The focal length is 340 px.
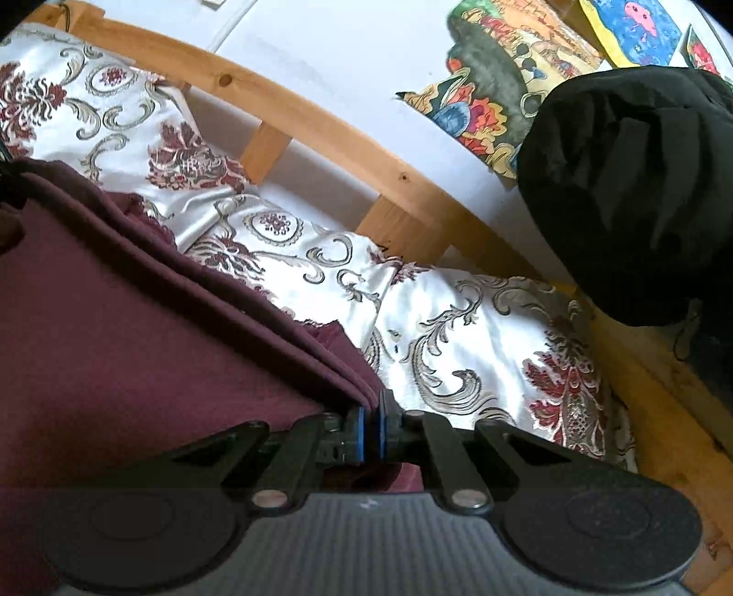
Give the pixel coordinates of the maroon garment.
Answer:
[138, 344]

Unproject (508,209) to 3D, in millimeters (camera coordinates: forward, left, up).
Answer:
(498, -224, 180)

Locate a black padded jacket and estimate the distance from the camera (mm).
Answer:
(632, 192), 193 mm

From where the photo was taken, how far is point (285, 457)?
7.0 cm

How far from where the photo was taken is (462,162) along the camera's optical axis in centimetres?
46.8

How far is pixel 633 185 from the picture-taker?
19.1 cm

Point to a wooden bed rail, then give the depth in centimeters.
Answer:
(321, 133), 38.5 centimeters

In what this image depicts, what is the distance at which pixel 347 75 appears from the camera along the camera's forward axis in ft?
1.34

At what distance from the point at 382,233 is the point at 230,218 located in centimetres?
20.7

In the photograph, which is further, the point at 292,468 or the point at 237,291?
the point at 237,291

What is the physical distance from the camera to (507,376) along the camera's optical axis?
0.27 metres

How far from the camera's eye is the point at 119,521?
40 millimetres

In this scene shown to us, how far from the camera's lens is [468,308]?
346 millimetres

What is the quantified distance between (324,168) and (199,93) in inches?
8.77

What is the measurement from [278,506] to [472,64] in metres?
0.58

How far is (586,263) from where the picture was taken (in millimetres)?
254

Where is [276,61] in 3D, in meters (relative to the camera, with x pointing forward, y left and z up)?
(0.390, 0.142, 0.391)

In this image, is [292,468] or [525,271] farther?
[525,271]

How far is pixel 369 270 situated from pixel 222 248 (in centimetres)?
16.3
